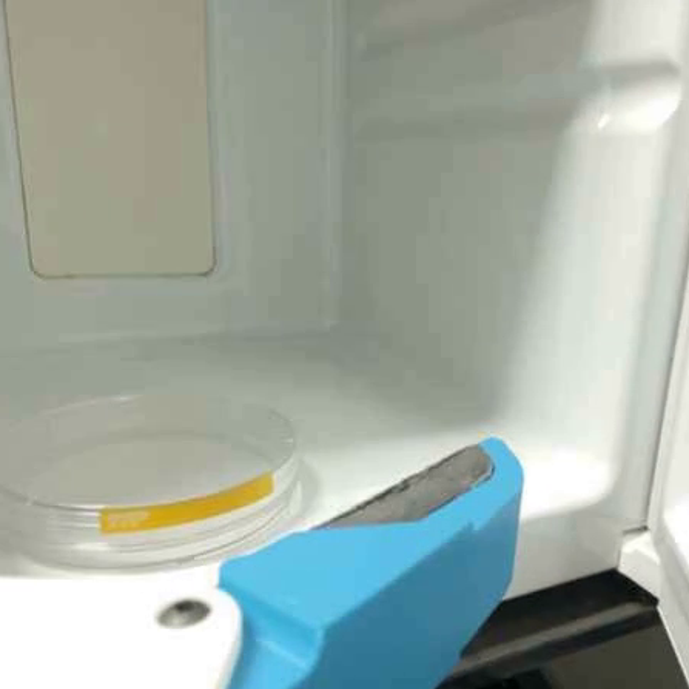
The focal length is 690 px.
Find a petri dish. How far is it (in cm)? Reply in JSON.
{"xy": [148, 478], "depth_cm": 23.7}
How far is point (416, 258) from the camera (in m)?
0.366
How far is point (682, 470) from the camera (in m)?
0.230
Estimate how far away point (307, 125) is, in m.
0.423
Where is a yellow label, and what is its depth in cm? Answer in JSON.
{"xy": [117, 520], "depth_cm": 18.5}
